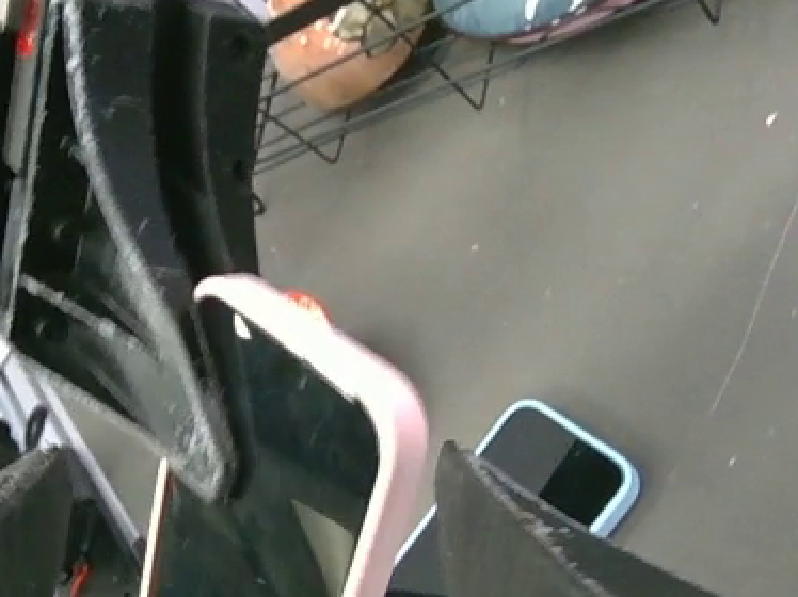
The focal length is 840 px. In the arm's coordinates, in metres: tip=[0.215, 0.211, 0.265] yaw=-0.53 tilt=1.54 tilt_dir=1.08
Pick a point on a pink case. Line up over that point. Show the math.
Pink case: at (344, 361)
Where the gripper would land: (350, 519)
Gap right in the picture ≈ 0.012 m
Gap up in the picture ≈ 0.025 m
Picture right, in the arm's axes = (cos(yaw), sin(yaw)) = (cos(-0.53), sin(-0.53)) = (0.863, -0.506)
Picture up, in the arm's axes = (-sin(yaw), cos(yaw)) = (0.506, 0.863)
Move = gap right * picture right + gap up * picture up = 0.012 * (0.863, -0.506) + 0.025 * (0.506, 0.863) = (0.023, 0.016) m
New position = tip + move = (0.215, 0.211) + (0.023, 0.016) = (0.238, 0.227) m
Length of the move = sqrt(0.023^2 + 0.016^2) = 0.028 m
Already lined up (within 0.02 m)? 0.028 >= 0.02, so no
